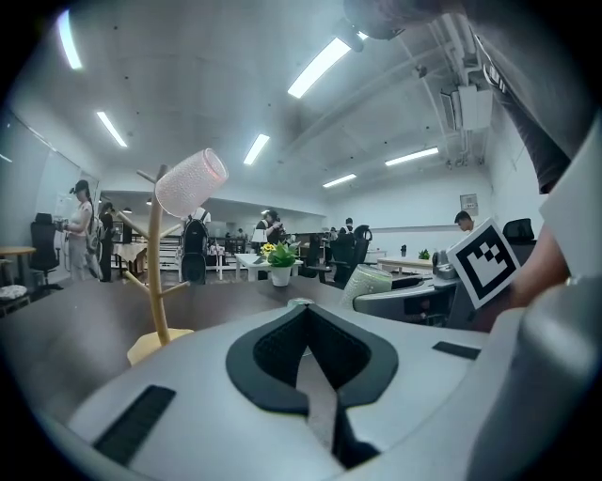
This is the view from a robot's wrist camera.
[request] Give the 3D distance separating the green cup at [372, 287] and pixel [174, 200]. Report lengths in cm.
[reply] around 30 centimetres
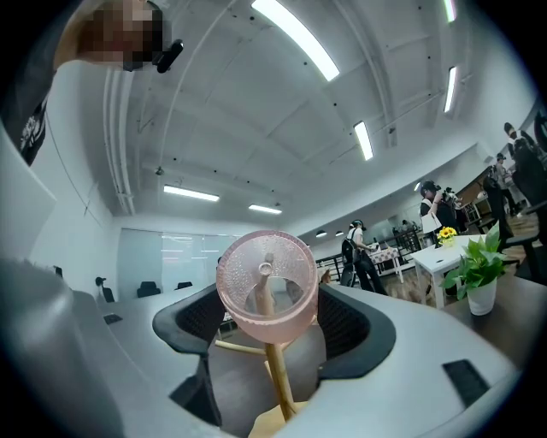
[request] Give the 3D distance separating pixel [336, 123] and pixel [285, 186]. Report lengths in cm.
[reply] around 245 centimetres
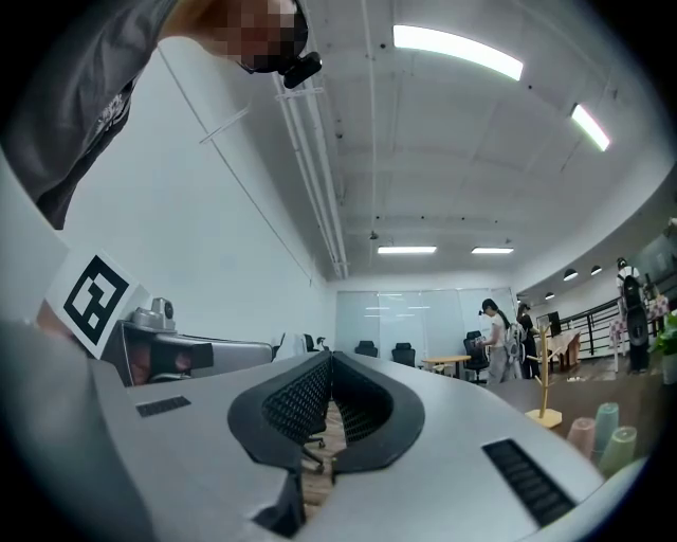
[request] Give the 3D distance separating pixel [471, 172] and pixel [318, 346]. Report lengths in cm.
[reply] around 453 centimetres
